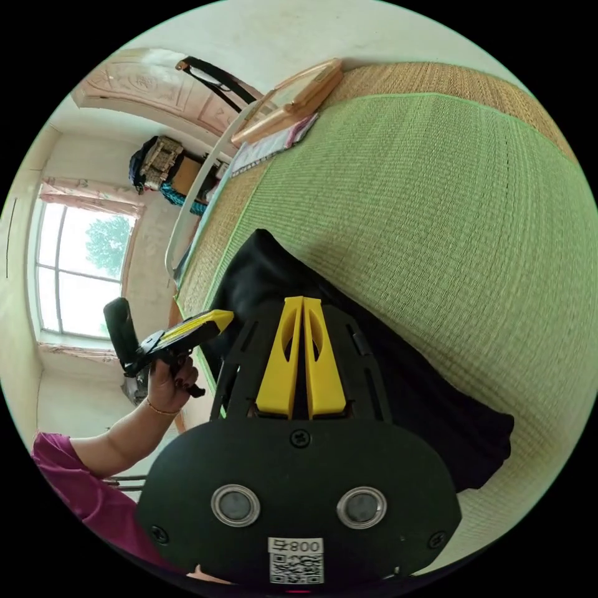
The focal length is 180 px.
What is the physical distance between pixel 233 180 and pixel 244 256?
585mm

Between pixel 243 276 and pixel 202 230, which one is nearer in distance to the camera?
pixel 243 276

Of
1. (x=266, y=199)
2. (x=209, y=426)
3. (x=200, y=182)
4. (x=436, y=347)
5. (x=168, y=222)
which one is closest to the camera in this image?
(x=209, y=426)

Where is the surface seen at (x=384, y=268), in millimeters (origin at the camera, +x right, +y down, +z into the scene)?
(110, -49, 218)

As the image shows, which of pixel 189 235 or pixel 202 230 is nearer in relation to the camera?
pixel 202 230

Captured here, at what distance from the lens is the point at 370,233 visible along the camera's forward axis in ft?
0.767

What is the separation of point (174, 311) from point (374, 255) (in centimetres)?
436.1

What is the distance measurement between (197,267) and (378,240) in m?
0.723

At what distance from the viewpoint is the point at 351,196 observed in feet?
0.851

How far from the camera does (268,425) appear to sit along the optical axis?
4.9cm

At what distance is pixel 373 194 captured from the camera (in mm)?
234

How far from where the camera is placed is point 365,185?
243 mm

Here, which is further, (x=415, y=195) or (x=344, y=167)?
(x=344, y=167)

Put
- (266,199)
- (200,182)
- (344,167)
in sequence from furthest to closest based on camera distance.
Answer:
(200,182), (266,199), (344,167)

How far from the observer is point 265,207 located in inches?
16.21

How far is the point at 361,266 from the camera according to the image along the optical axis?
0.238 m

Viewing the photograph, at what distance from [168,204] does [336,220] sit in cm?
365.1

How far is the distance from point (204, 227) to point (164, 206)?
2945 millimetres

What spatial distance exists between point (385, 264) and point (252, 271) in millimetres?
206

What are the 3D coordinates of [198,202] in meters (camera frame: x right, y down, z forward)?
(-1.533, -1.514, 2.086)

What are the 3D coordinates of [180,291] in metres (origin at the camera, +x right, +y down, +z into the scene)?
(-0.615, -0.067, 0.767)

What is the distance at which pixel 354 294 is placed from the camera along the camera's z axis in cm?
24.1

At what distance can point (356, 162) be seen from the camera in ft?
0.840
